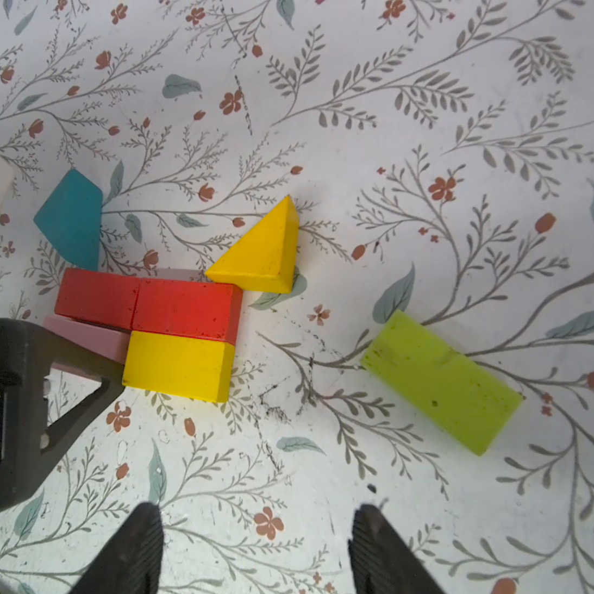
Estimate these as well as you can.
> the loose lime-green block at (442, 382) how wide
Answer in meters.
0.029 meters.
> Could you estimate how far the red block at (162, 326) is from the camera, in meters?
0.208 meters.
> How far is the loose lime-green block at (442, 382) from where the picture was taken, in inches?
6.2 inches.
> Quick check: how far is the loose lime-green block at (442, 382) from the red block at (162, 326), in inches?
5.7 inches.
